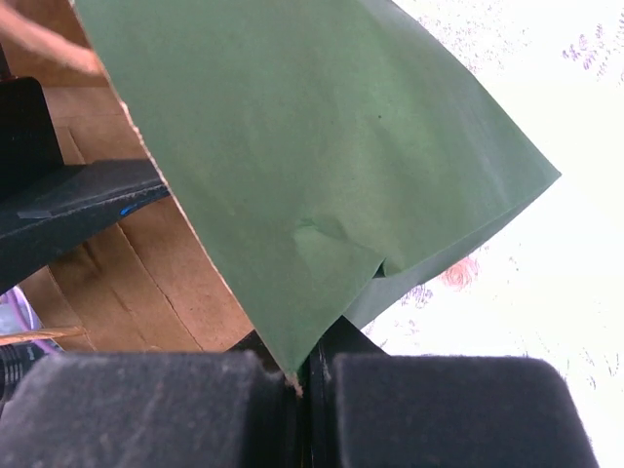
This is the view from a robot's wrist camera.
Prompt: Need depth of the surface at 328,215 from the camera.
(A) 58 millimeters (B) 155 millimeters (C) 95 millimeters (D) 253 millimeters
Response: C

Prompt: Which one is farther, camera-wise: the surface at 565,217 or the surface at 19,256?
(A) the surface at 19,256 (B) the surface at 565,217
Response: B

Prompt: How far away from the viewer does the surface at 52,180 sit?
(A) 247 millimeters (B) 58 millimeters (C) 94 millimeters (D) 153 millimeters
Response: D

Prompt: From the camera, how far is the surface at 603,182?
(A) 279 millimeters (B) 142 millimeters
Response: A

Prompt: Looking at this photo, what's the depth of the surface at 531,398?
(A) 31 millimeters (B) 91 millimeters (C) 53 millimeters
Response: A

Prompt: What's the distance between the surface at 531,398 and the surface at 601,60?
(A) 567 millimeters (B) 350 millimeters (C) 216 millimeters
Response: B

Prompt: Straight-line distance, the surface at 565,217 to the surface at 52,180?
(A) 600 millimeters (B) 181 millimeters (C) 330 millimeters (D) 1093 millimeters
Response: C

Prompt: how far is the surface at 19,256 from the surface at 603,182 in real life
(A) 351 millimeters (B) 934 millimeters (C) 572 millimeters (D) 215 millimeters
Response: A

